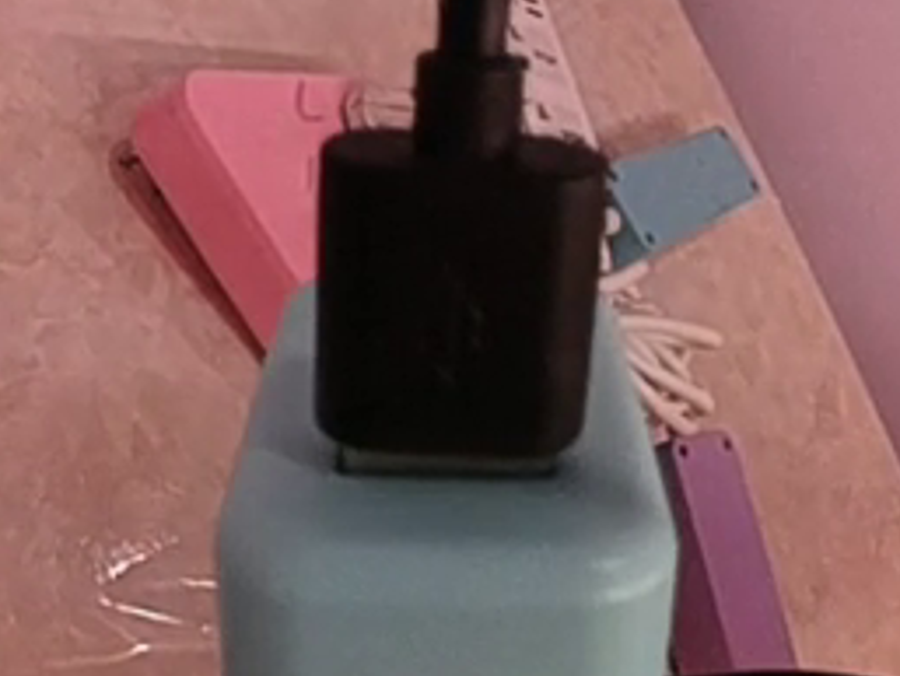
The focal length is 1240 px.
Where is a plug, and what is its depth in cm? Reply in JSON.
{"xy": [457, 274], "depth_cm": 6.6}
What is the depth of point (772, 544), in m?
0.63
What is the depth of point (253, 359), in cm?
44.3
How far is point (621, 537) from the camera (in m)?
0.07
